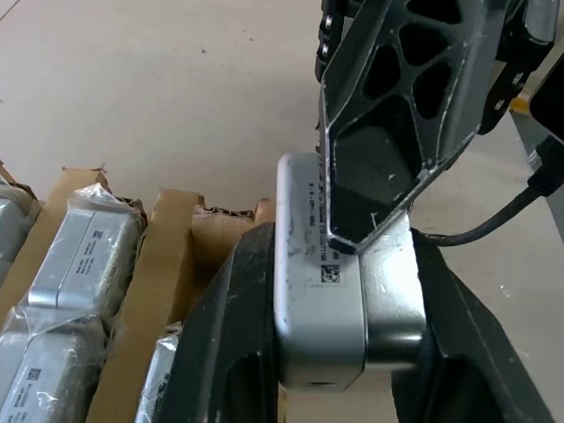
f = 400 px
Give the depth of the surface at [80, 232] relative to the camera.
14.1 cm.
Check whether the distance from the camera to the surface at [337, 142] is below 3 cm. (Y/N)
N.
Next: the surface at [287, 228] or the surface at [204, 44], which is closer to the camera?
The surface at [287, 228].
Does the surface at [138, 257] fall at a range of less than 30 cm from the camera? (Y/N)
Y.
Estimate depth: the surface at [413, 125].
6.3 cm.
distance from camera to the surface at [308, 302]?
6.1 cm.
